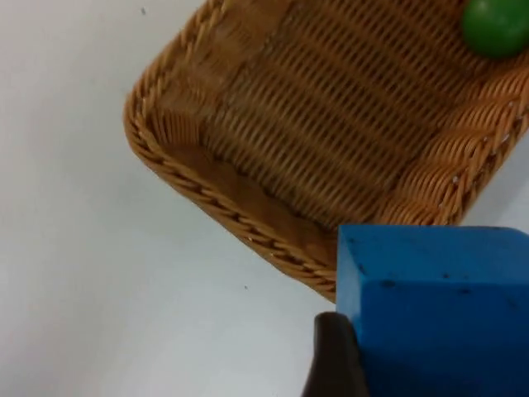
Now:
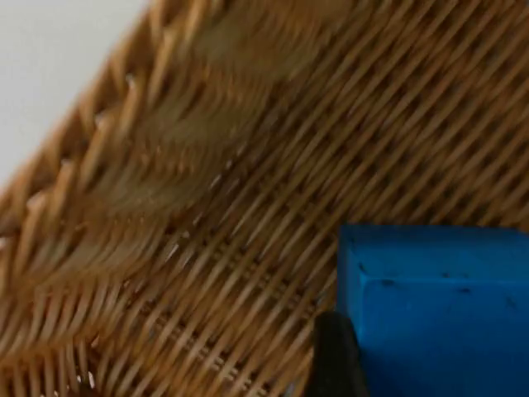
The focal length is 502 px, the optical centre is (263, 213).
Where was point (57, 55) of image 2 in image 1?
out of view
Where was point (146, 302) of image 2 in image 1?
[228, 99]
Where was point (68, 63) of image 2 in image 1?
out of view
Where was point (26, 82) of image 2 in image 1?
out of view
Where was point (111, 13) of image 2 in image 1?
out of view
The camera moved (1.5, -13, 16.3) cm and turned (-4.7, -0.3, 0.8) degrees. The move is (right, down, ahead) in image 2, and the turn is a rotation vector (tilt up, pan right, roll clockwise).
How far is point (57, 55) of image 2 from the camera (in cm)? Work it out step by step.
Match in image 1: out of view, so can't triangulate
Estimated depth: about 16.8 cm
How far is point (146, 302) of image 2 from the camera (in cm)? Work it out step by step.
Match in image 1: (228, 99)
Lens distortion: small
With the camera's turn undone = (228, 99) rotated by (4.7, 0.3, -0.8) degrees = (228, 55)
Disparity in y = 55 - 302 = -247 px
Pixels from centre = 55 - 213 = -158 px
Depth = (focal length * move down - pixels from centre * move ahead) / disparity = (502 * (-13) - (-158) * 16.3) / (-247) = (-6526 - (-2575.4)) / (-247) = -3950.6 / (-247) = 16.0 cm
